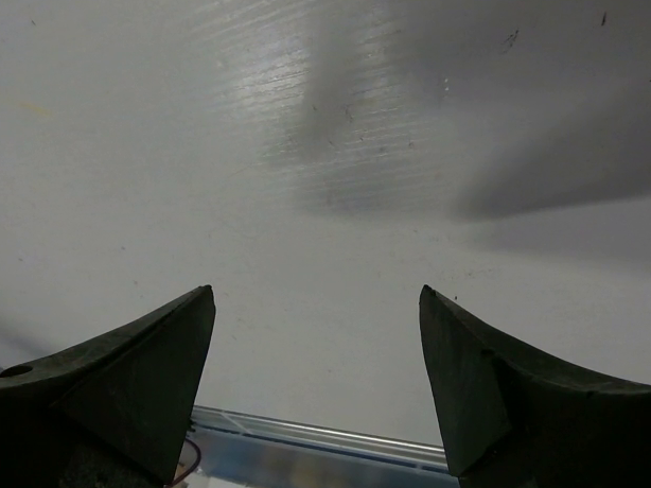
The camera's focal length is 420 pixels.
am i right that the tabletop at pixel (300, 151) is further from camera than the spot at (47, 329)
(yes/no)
no
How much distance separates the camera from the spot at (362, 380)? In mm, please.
300 mm
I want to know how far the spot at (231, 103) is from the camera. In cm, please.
14.3 cm
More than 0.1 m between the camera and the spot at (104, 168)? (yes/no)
yes
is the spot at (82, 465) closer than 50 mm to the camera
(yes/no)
no
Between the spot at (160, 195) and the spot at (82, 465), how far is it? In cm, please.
14.3 cm
